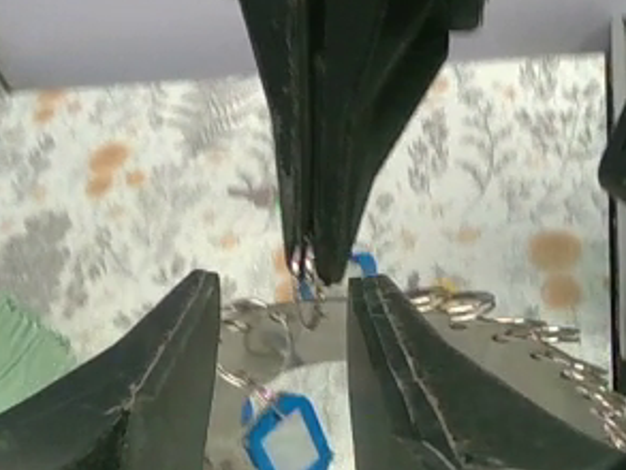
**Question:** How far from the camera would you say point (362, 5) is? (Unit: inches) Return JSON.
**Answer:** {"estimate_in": 7.0}

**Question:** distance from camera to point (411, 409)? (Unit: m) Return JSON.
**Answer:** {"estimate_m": 0.086}

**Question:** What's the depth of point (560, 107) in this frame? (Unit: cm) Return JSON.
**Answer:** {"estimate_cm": 72.8}

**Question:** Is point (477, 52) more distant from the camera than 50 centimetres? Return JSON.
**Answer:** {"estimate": true}

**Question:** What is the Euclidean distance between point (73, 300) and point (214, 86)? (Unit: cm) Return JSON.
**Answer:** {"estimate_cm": 29.0}

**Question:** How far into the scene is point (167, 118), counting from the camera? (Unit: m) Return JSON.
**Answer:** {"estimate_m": 0.860}

